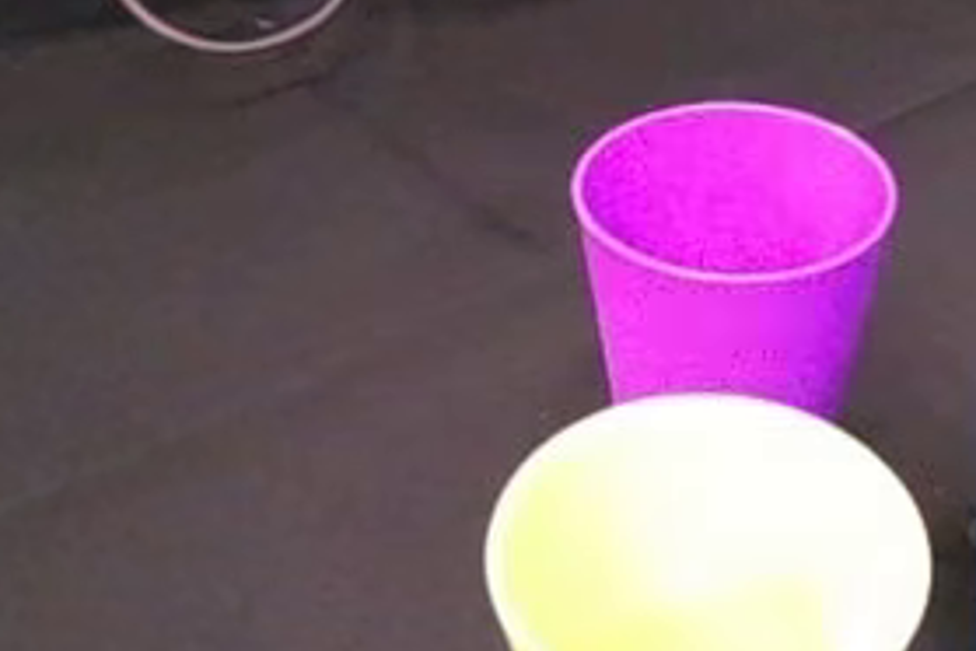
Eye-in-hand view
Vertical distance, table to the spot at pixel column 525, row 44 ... 0.0 centimetres.
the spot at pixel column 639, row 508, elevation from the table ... 6.7 centimetres.
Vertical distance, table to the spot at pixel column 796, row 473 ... 7.5 centimetres.
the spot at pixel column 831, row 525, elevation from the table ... 6.9 centimetres.
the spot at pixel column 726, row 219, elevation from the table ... 5.2 centimetres.
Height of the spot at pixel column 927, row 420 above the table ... 0.0 centimetres.
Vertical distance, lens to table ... 23.4 centimetres.
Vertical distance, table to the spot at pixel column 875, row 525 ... 7.6 centimetres.
